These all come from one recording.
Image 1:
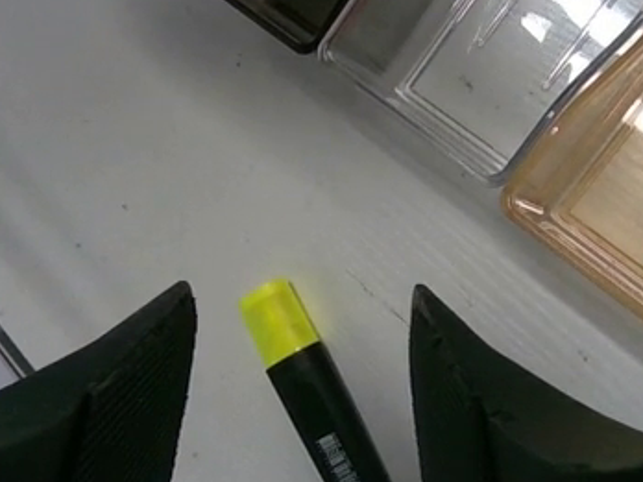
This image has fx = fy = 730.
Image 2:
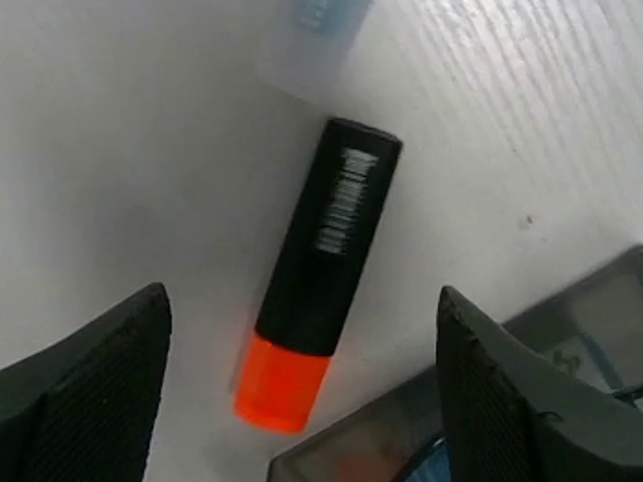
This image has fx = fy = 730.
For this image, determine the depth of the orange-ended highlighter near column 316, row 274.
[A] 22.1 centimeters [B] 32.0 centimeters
[A]
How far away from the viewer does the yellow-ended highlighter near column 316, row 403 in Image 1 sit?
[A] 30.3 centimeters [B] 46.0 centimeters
[A]
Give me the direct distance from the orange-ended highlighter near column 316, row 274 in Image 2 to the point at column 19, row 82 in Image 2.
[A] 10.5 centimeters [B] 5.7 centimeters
[A]
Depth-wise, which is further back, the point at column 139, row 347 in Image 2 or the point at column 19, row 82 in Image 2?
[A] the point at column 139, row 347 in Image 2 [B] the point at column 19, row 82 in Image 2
[B]
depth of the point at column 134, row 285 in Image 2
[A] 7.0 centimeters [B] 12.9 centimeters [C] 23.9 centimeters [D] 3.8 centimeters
[C]
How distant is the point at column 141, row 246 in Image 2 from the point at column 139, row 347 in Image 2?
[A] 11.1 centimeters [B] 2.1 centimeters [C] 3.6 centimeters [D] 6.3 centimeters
[A]
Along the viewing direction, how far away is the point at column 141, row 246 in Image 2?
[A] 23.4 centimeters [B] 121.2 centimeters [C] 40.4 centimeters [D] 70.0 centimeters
[A]
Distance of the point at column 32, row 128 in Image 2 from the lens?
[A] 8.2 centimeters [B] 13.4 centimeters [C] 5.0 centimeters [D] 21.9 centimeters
[D]
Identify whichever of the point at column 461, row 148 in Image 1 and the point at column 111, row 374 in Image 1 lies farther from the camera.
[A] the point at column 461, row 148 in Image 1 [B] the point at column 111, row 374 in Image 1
[A]
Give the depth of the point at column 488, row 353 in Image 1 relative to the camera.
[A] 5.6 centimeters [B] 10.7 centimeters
[B]
